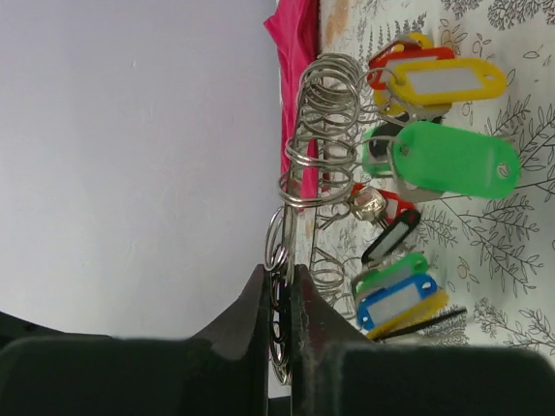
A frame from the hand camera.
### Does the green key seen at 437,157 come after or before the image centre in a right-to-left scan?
Before

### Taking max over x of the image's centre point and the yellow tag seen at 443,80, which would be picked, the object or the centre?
The object

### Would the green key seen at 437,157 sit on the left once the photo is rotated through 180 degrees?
Yes

